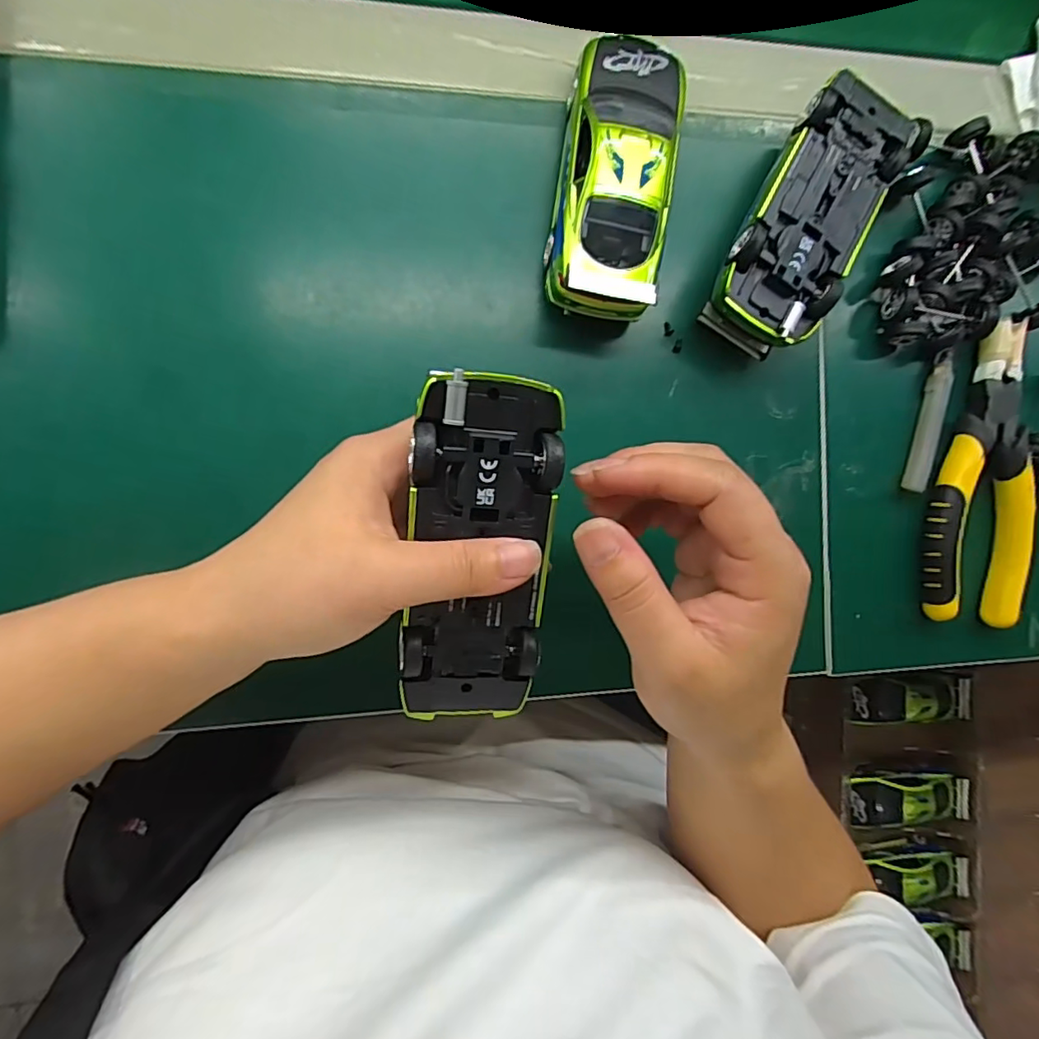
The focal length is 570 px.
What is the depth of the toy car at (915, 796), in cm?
55.6
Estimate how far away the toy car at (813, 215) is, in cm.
28.2
